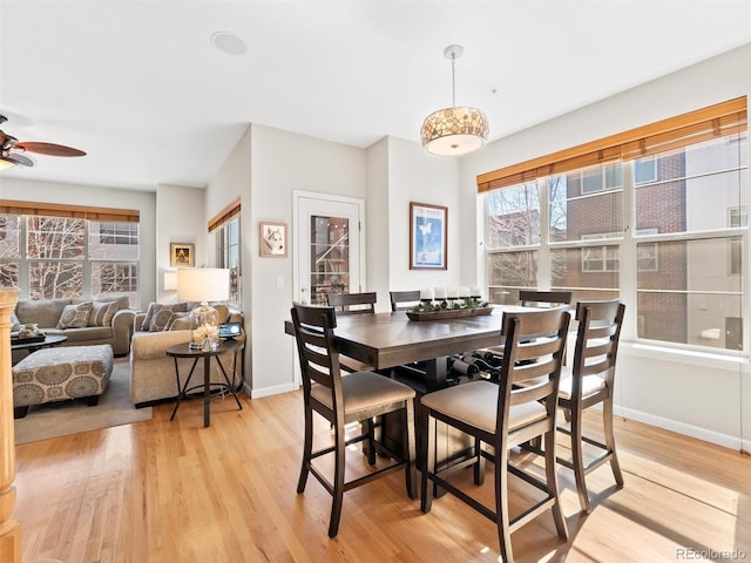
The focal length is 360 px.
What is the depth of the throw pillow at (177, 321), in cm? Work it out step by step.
Edges: (166, 326), (190, 326)
Physical size ≈ 24.1 cm
Size in the image = 190 − 166 = 24 px
Depth = focal length × physical size / size in the image = 360 × 24.1 / 24 = 361.5 cm
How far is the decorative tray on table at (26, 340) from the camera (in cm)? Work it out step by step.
Edges: (10, 340), (45, 337)
Physical size ≈ 35.9 cm
Size in the image = √((45 − 10)² + (340 − 337)²) = 35 px
Depth = focal length × physical size / size in the image = 360 × 35.9 / 35 = 369.3 cm
